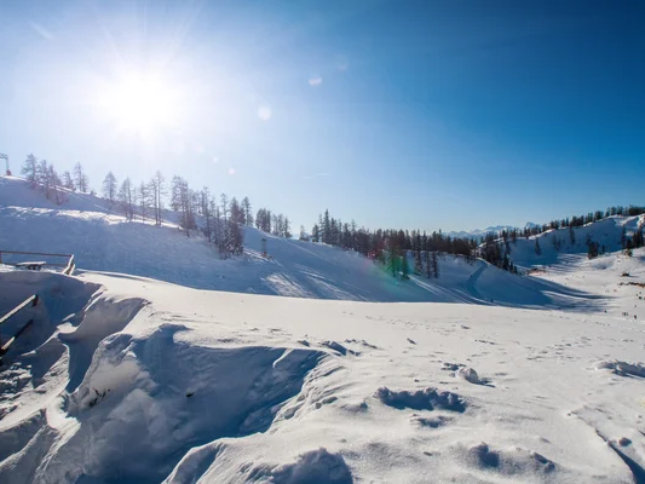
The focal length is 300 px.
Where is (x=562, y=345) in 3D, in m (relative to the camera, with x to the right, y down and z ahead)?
(6.80, 2.95, 8.53)

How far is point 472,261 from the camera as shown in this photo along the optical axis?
7891cm

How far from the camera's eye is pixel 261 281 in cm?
3839

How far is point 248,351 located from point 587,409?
4811mm

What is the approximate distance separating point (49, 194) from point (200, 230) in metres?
31.0

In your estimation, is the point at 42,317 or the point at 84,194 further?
the point at 84,194

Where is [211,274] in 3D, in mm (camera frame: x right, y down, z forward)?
(-13715, 4042, 37827)

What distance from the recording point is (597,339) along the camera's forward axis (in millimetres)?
10144

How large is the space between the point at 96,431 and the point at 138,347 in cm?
124

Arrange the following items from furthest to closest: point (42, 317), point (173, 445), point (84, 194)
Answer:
1. point (84, 194)
2. point (42, 317)
3. point (173, 445)

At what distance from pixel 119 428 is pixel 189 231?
5556 cm

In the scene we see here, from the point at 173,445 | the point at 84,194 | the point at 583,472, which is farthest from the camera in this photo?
the point at 84,194

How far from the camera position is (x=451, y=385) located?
4157mm

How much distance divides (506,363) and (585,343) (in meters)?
5.45

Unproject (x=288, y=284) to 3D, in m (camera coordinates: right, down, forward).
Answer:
(-4.27, 5.55, 38.84)

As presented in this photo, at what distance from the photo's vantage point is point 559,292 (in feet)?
216

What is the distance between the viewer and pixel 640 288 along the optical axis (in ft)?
203

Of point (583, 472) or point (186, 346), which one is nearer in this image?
point (583, 472)

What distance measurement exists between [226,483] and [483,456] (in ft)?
7.22

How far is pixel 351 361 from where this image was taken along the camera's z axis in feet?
17.2

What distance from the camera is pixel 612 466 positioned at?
2457 mm

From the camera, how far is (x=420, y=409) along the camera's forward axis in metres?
3.48

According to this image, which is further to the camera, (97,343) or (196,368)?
(97,343)
